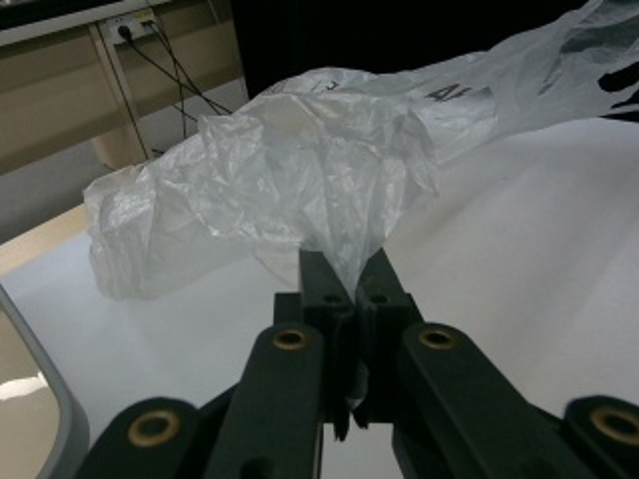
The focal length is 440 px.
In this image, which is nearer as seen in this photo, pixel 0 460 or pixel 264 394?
pixel 264 394

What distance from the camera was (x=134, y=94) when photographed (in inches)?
62.07

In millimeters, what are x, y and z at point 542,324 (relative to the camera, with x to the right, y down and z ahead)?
(136, 52, 269)

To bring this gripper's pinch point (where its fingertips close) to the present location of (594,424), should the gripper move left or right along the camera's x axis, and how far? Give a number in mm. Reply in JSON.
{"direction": "right", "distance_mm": 31}

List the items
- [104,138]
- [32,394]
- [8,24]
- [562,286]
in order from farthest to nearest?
[104,138] → [8,24] → [562,286] → [32,394]

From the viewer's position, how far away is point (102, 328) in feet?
1.00

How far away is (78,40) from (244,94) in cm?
70.3

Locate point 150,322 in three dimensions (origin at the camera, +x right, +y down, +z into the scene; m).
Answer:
(-0.120, 0.059, 0.303)

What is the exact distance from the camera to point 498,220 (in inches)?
13.82

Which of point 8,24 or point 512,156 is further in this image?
point 8,24

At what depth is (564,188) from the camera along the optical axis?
37.9cm

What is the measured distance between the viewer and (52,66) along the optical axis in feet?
4.44

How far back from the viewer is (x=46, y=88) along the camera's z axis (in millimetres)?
1368

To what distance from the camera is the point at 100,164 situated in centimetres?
216.4

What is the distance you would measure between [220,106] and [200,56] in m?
0.22

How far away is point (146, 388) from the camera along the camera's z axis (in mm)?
260

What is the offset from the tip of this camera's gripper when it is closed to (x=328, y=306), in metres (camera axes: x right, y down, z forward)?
(-0.003, 0.005, -0.031)

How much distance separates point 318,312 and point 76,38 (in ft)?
5.42

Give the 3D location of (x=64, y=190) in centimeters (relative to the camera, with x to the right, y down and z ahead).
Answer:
(-120.3, -23.1, 198.7)

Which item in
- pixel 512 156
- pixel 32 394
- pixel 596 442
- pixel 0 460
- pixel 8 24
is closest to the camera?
pixel 596 442

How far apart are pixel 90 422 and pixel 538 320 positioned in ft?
0.90

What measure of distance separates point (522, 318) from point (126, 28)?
1616 mm

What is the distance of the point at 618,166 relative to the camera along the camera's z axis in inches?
15.63

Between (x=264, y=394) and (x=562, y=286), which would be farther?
(x=562, y=286)

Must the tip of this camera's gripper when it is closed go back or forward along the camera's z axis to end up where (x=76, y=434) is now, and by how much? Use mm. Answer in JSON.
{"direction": "forward", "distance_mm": 33}

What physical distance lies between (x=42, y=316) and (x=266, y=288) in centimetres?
17.4

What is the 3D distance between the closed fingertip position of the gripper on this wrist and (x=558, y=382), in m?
0.19
